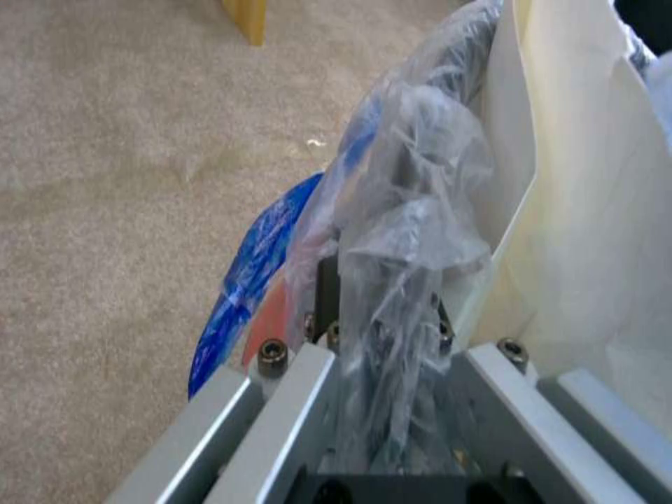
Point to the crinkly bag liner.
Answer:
(399, 230)

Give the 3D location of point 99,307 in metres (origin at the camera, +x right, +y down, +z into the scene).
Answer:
(-0.260, 0.046, 0.369)

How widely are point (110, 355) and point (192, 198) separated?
19.9 centimetres

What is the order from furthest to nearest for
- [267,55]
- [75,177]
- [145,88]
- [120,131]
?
[267,55], [145,88], [120,131], [75,177]

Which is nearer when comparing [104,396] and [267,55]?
[104,396]

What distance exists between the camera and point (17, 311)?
343 millimetres

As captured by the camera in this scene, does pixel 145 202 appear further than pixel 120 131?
No

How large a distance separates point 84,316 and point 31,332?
4.4 centimetres

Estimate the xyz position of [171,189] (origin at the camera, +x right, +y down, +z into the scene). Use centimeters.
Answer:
(-23.7, -6.7, 48.5)

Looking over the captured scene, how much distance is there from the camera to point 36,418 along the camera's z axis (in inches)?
11.90

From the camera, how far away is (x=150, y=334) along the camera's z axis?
0.372 meters

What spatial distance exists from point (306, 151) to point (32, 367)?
44.6 cm

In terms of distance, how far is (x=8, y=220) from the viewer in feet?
1.272

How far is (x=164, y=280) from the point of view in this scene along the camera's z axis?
1.342 ft

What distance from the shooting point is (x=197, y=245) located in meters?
0.450

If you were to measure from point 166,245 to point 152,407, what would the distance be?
161 millimetres

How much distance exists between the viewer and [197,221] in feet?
1.542

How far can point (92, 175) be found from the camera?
455 millimetres
